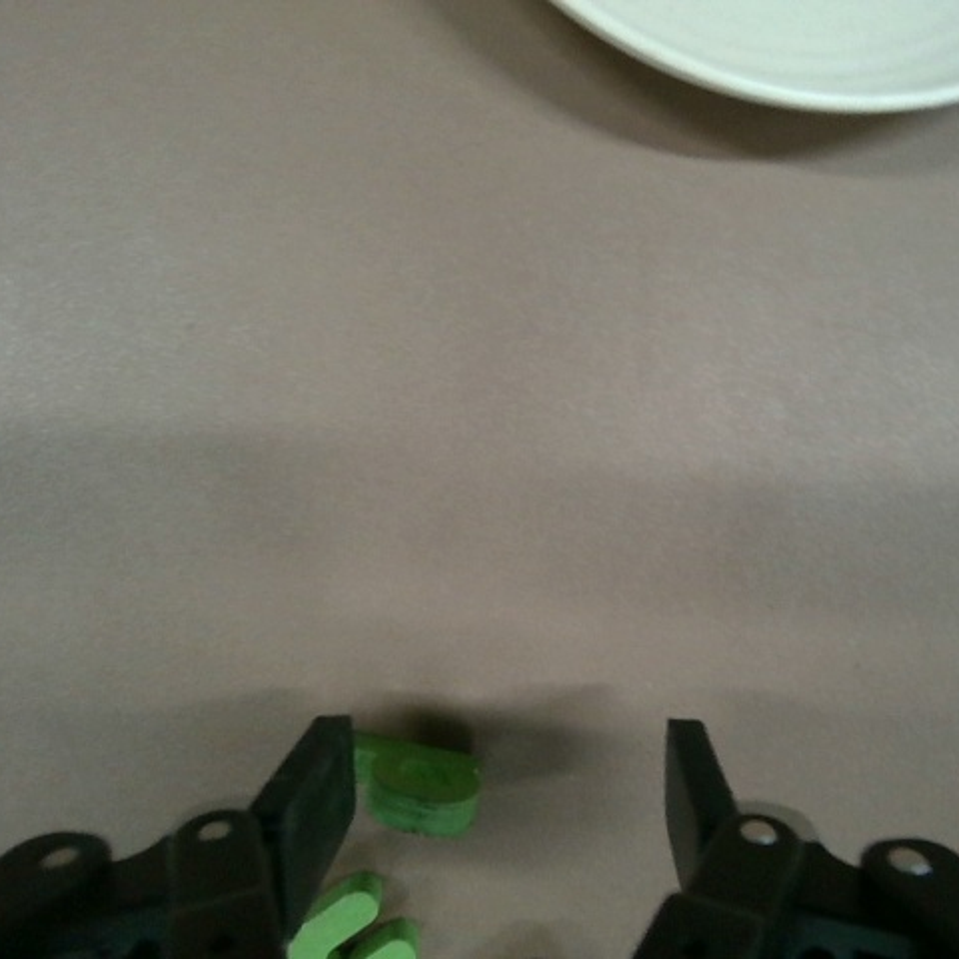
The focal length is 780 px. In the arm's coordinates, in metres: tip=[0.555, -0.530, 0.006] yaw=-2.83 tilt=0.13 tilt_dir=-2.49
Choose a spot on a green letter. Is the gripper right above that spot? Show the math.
Green letter: pixel (414, 782)
Where the gripper would land: (503, 755)
Gap right in the picture ≈ -0.019 m
Gap up in the picture ≈ 0.002 m
Picture right, in the arm's axes = (cos(yaw), sin(yaw)) = (cos(-2.83), sin(-2.83)) = (-0.952, -0.307)
Picture up, in the arm's axes = (-sin(yaw), cos(yaw)) = (0.307, -0.952)
Move = gap right × picture right + gap up × picture up = -0.019 × (-0.952, -0.307) + 0.002 × (0.307, -0.952) = (0.019, 0.004) m
New position = tip + move = (0.555, -0.530) + (0.019, 0.004) = (0.574, -0.526) m
Length of the move = √(0.019² + 0.004²) = 0.019 m
Lined up (within 0.02 m)? 0.019 < 0.02, so yes
